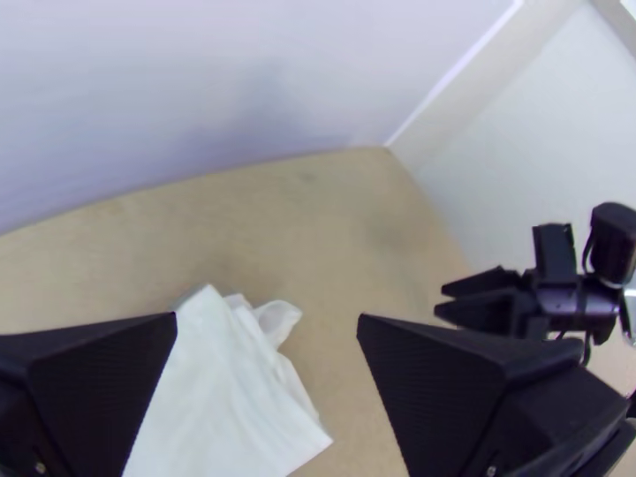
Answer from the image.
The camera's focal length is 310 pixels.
closest between the shirt near 216,388 and the spot at pixel 247,253 = The shirt near 216,388.
closest between the spot at pixel 338,441 and the spot at pixel 280,196 = The spot at pixel 338,441.
closest between the spot at pixel 243,147 and the spot at pixel 191,181 = The spot at pixel 191,181.
closest between the spot at pixel 440,12 and the spot at pixel 235,343 = The spot at pixel 235,343.
3D distance between the spot at pixel 440,12 and the shirt near 216,388 = 71.1 cm.
spatial distance the spot at pixel 247,253 to the spot at pixel 235,343 = 11.9 cm.
